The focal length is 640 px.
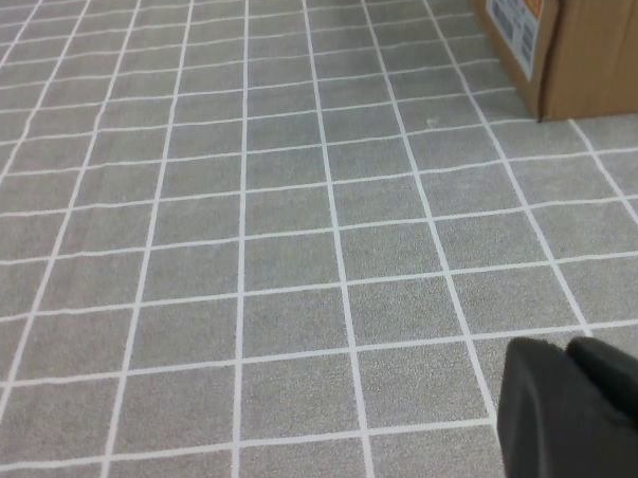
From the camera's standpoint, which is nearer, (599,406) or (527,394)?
(599,406)

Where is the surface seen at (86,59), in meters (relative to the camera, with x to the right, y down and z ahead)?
(-0.183, -0.141, 0.510)

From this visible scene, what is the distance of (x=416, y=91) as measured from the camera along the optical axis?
42.5 centimetres

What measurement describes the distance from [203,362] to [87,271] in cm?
9.2

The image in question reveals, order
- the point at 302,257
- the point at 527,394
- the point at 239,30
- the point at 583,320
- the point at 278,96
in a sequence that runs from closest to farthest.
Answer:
the point at 527,394
the point at 583,320
the point at 302,257
the point at 278,96
the point at 239,30

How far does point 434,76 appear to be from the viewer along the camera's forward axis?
43.7cm

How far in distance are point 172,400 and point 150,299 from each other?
0.201 feet

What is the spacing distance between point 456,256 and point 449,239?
0.041ft

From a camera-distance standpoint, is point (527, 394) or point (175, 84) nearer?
point (527, 394)

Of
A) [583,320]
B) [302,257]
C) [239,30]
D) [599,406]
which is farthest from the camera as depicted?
[239,30]

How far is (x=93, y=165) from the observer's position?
39.5 cm

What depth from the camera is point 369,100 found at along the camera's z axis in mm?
421

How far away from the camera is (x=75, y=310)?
0.990 feet

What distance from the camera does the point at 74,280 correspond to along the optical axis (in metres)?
0.317

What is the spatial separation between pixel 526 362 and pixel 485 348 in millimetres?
170

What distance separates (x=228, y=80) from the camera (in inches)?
18.23

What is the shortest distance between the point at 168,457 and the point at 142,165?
205mm

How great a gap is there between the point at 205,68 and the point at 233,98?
0.055 m

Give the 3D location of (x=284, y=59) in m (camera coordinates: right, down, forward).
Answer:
(-0.026, -0.132, 0.478)

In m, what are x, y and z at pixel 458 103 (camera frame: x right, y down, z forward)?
(0.088, -0.085, 0.408)

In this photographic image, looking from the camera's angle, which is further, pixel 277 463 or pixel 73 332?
pixel 73 332

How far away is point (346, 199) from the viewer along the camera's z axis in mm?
346

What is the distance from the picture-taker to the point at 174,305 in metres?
0.298
